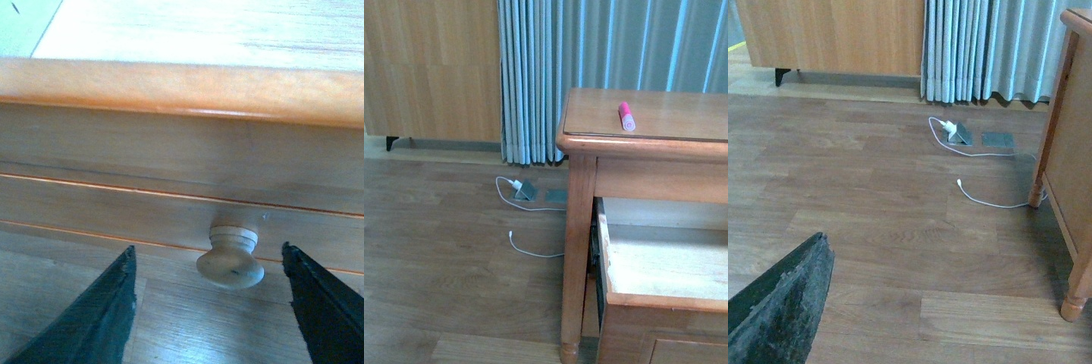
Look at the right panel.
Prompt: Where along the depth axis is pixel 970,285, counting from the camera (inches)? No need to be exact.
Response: 30in

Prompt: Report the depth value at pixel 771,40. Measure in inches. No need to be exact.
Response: 64in

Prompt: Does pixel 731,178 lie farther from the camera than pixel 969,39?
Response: no

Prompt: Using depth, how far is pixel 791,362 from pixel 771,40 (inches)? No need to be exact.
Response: 71in

